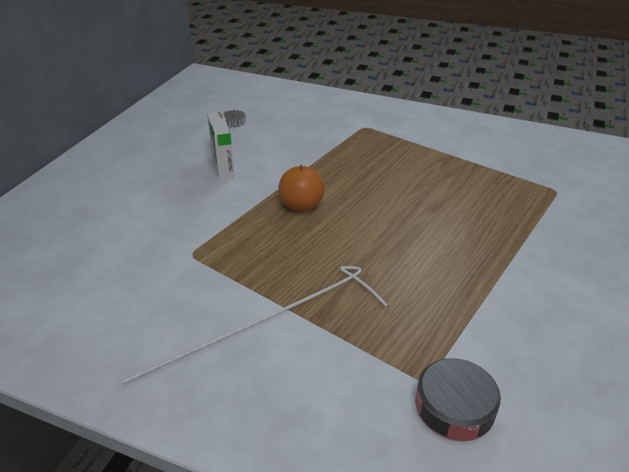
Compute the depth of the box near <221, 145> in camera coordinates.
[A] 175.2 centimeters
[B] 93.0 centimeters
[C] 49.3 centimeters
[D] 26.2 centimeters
B

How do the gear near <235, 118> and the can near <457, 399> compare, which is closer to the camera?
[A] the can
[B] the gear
A

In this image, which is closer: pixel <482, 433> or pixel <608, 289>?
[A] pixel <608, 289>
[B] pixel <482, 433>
B

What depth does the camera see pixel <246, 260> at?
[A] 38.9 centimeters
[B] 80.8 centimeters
B

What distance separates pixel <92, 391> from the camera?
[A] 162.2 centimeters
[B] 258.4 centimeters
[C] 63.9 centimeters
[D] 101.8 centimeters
C

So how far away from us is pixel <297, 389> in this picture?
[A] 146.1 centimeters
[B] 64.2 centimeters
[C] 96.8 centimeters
B

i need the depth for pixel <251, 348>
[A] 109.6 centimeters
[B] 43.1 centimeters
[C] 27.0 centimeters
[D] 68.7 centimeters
D

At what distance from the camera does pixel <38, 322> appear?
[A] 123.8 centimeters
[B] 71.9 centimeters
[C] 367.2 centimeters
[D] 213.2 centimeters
B

